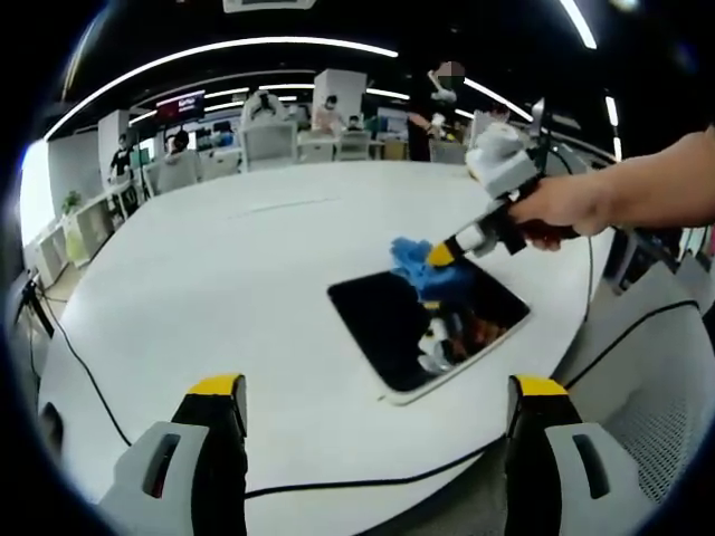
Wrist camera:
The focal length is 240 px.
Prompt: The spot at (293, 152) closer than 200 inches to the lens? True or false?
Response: True.

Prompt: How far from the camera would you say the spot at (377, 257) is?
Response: Around 357 millimeters.

